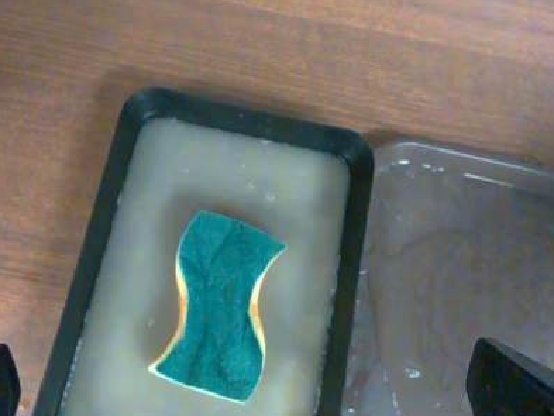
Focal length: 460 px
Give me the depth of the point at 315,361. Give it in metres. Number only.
0.334

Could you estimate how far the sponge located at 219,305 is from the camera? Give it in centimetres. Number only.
30.4

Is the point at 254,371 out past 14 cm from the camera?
Yes.

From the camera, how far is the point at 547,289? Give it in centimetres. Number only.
37.9

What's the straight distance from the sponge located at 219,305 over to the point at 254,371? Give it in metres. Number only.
0.048

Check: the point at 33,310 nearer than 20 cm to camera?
No.

